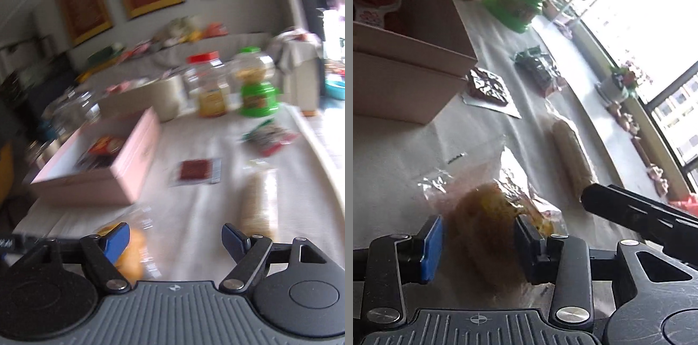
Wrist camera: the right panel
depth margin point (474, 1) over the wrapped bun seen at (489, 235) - 26.9 cm.
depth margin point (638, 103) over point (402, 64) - 252.3 cm.
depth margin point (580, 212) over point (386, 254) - 22.6 cm.
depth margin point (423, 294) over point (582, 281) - 7.4 cm.
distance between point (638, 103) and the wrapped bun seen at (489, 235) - 279.9 cm.
